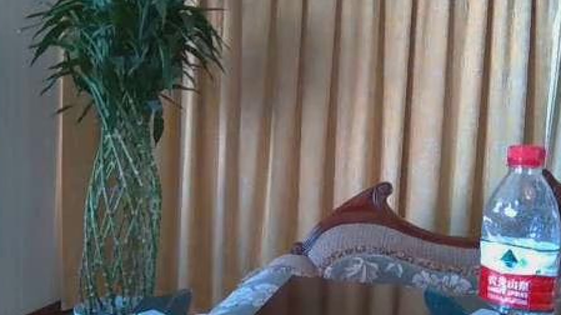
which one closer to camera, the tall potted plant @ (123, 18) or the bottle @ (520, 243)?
Closer: the bottle
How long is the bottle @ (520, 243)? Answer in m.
It measures roughly 0.146 m.
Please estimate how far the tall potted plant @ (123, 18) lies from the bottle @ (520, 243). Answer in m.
approx 1.720 m
